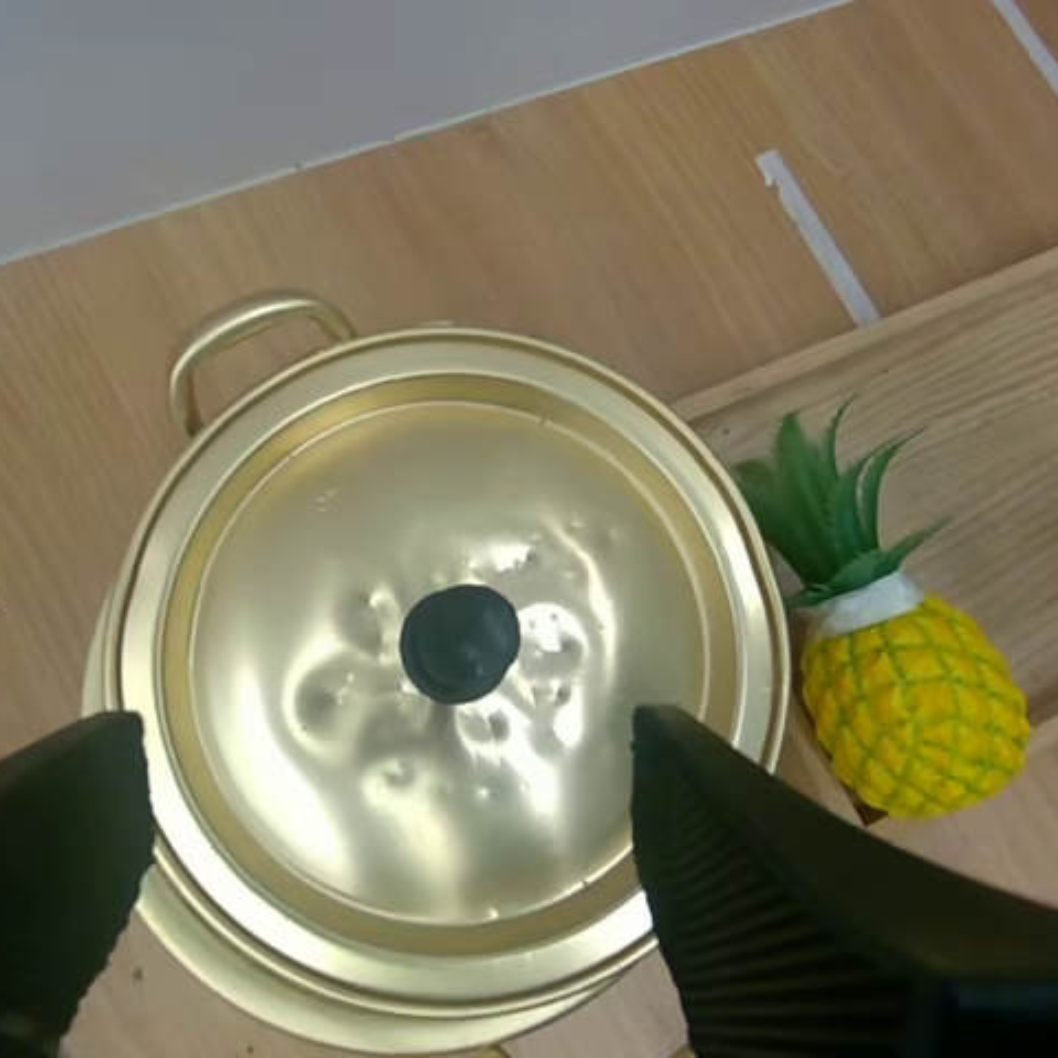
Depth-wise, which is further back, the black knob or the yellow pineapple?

yellow pineapple

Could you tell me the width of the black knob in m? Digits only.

0.028

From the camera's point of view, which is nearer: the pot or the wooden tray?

pot

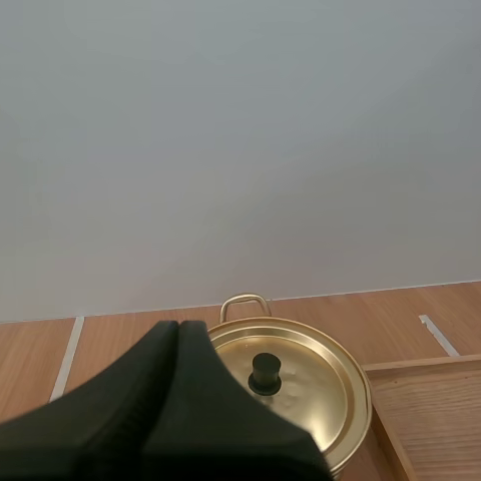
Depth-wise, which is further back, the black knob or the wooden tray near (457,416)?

wooden tray

